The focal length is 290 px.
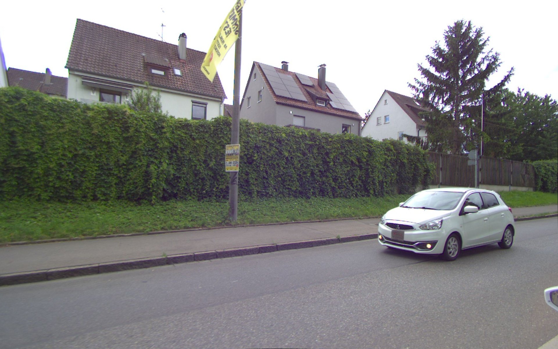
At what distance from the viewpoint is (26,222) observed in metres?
7.06

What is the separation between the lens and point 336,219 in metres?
10.7

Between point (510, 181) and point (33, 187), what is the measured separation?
30989mm

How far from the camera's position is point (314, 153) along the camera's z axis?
13.3 m

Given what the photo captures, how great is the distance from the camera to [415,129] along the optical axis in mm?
35911

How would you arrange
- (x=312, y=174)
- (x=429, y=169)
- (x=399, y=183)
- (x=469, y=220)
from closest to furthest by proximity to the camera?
(x=469, y=220)
(x=312, y=174)
(x=399, y=183)
(x=429, y=169)

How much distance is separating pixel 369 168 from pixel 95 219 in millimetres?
11931

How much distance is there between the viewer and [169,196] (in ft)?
33.1

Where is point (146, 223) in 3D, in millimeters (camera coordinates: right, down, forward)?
(-3745, 1257, 7976)

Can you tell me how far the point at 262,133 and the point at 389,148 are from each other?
26.2 ft

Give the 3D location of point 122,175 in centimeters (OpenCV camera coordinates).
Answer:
(-511, -3, 922)

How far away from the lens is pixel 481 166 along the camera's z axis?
2190cm

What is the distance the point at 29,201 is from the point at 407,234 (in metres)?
10.1

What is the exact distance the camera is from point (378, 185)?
1519 centimetres

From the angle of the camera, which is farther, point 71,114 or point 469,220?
point 71,114

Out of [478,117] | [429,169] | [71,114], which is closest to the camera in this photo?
[71,114]

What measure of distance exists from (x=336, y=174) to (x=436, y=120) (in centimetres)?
1906

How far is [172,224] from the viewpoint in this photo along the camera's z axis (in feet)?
27.4

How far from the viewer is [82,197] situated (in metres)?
8.77

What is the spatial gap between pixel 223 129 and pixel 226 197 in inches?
98.1

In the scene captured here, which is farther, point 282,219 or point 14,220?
point 282,219

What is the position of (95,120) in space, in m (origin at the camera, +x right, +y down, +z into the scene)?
(-5.85, -1.69, 9.03)
